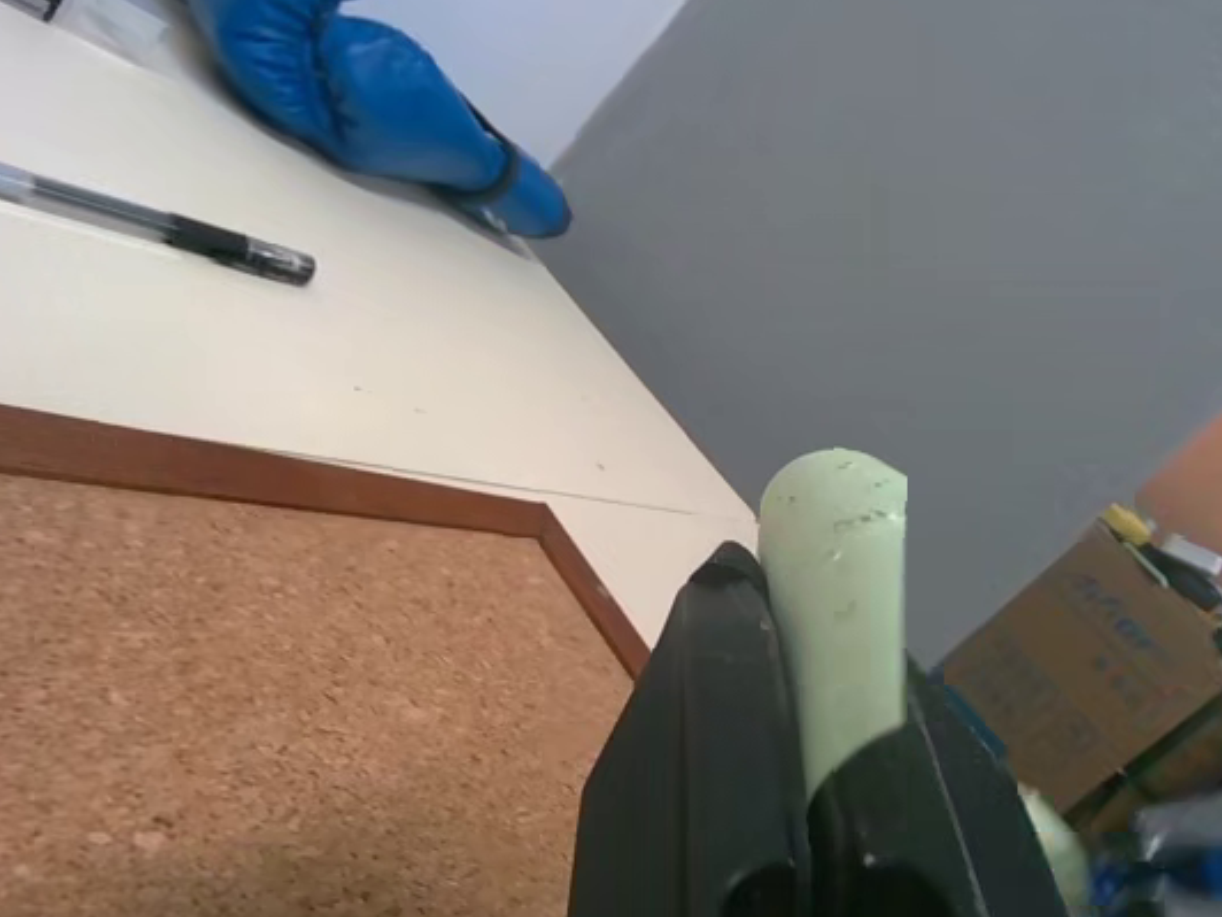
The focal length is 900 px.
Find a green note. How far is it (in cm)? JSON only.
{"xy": [837, 568], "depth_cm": 7.6}
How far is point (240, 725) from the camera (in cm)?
16.5
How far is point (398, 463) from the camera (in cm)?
31.1
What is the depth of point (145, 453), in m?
0.198
